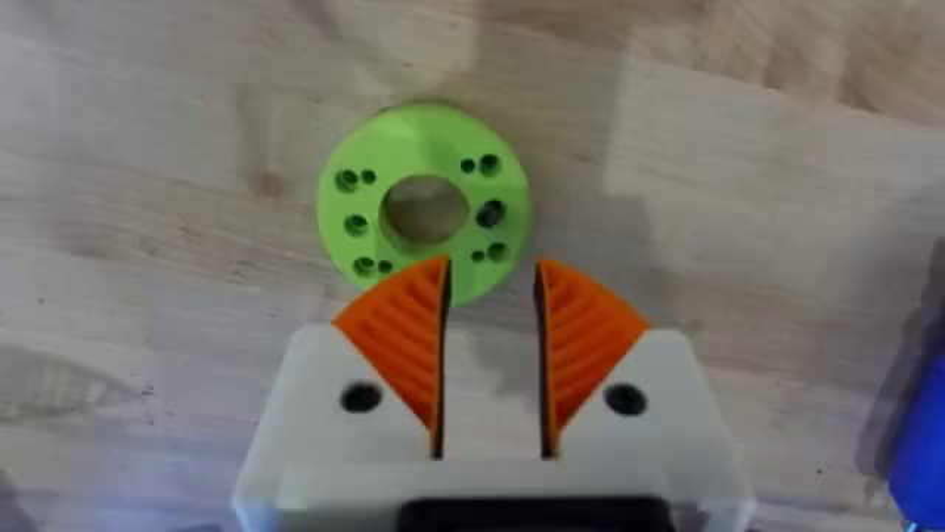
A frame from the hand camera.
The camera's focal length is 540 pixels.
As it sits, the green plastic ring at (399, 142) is 0.023 meters tall.
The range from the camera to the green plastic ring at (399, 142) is 0.219 meters.
